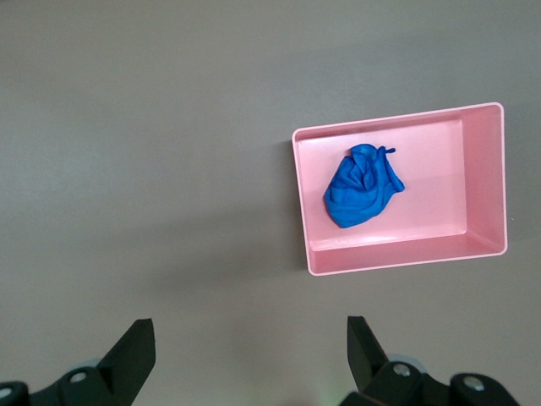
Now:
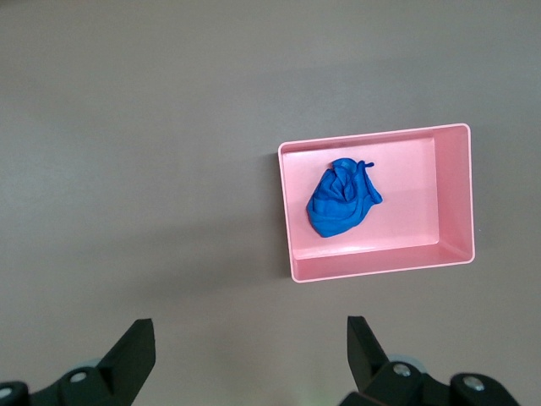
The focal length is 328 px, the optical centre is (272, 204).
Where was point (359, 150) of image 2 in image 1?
[379, 135]
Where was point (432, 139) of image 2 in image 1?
[459, 121]
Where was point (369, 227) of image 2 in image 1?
[391, 216]
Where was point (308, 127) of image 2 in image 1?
[324, 112]
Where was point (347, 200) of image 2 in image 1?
[367, 189]
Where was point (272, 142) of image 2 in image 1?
[287, 129]
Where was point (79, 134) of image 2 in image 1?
[90, 125]
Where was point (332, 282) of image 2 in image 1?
[351, 274]
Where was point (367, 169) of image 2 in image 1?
[388, 155]
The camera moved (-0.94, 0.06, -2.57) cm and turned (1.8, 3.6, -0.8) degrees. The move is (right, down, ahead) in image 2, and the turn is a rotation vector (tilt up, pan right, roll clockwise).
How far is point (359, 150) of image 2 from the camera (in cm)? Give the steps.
In image 1: (379, 135)
Lens distortion: small
Without the rotation = (379, 135) rotated by (-1.8, -3.6, 0.8) degrees = (357, 148)
Parallax in x = 357 - 359 = -2 px, too small to triangulate
Depth by eye: about 63.1 cm
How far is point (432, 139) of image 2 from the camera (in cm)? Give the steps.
In image 1: (459, 121)
Lens distortion: small
Without the rotation = (459, 121) rotated by (-1.8, -3.6, 0.8) degrees = (432, 137)
Parallax in y = 137 - 139 = -2 px, too small to triangulate
Depth by eye: about 62.7 cm
